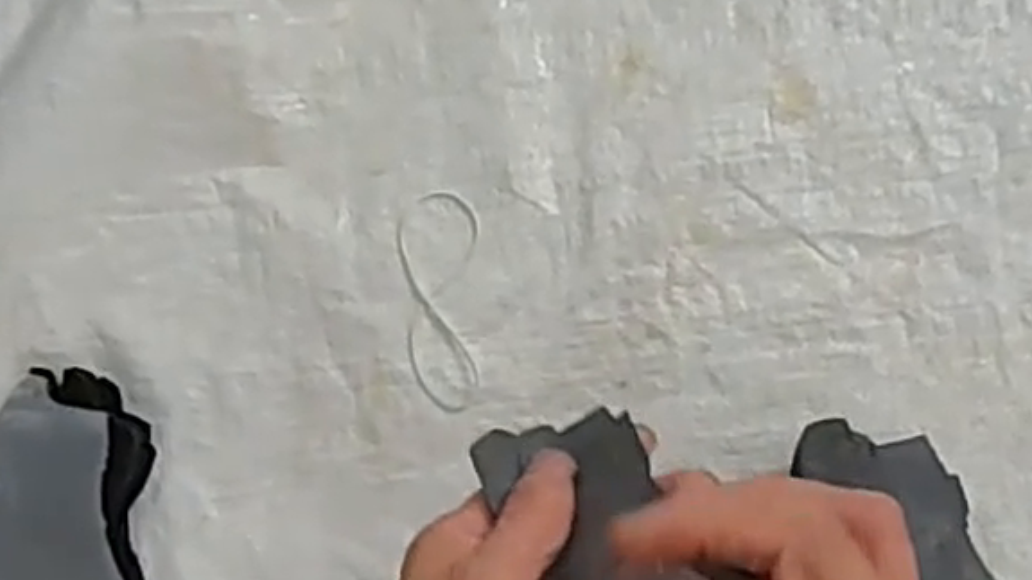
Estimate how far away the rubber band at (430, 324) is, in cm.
51.4
